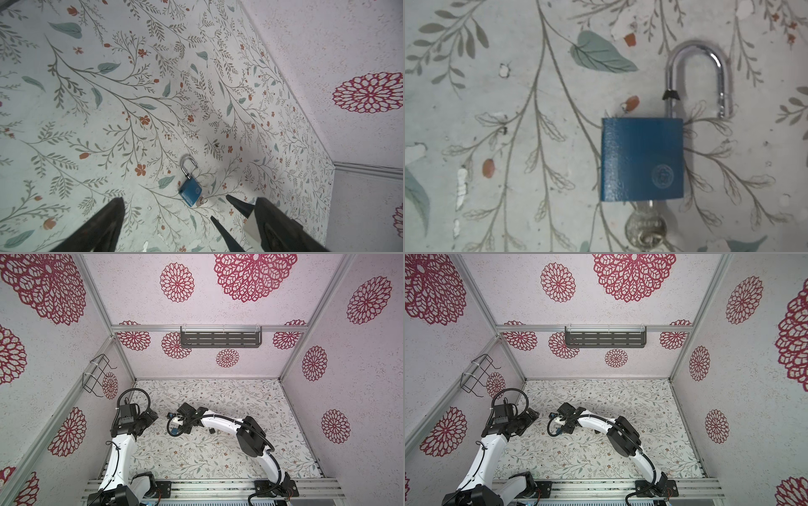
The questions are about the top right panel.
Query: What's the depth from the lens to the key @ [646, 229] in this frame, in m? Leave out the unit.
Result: 0.141
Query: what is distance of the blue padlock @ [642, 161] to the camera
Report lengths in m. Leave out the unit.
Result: 0.129
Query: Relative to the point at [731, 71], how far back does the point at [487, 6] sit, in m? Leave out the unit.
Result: 0.022
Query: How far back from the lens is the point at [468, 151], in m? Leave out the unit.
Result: 0.157
